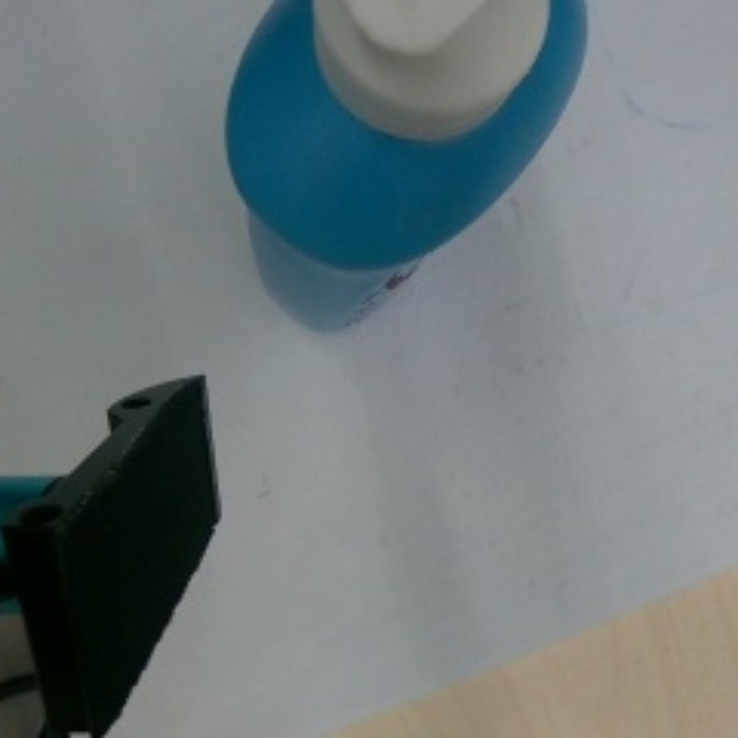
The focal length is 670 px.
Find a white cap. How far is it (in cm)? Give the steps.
Position in the image: (428, 59)
Endpoints: (324, 70), (527, 70)
Size in pixels = 527 - 324 = 203 px
Real size ≈ 2.8 cm
Distance from the camera = focal length × real size / size in pixels = 670 × 2.8 / 203 = 9.2 cm
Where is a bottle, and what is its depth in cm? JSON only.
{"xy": [401, 96], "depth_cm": 9.0}
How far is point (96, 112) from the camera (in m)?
0.263
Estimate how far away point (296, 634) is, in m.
0.271
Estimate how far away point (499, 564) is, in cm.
28.4
